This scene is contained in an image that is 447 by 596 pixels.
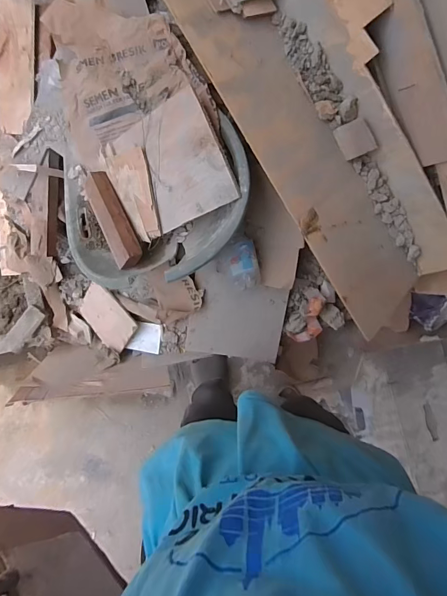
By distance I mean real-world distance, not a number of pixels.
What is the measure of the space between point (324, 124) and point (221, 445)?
0.650 meters

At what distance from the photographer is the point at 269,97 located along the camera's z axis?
68.2cm

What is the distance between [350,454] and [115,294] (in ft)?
2.484

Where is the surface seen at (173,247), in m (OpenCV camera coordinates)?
(-0.122, -0.126, 0.852)

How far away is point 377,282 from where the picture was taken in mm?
809

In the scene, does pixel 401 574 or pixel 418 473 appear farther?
pixel 418 473

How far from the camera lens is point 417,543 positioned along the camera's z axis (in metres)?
0.243

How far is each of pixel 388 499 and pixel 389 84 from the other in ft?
2.516

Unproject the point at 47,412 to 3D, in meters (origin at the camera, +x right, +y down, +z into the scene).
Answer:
(-0.675, 0.416, 1.457)

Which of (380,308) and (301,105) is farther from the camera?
(380,308)

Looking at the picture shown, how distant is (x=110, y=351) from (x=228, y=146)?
69.2 centimetres

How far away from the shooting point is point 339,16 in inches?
25.81

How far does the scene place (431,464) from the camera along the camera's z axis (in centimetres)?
136.4

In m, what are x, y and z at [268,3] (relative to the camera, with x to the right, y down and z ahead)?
(0.096, -0.627, 0.680)

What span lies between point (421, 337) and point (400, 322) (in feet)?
0.215

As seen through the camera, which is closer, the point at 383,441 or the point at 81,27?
the point at 81,27

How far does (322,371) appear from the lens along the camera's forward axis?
1.344 metres

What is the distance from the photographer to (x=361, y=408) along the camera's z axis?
1360mm

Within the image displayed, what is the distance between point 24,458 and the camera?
57.29 inches

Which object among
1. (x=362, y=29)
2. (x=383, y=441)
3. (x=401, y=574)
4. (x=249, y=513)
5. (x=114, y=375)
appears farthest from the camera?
(x=383, y=441)

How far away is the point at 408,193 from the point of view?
79.9 cm

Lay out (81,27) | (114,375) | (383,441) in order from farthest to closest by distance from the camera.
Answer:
(383,441), (114,375), (81,27)

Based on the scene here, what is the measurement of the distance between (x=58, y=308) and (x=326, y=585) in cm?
110.7
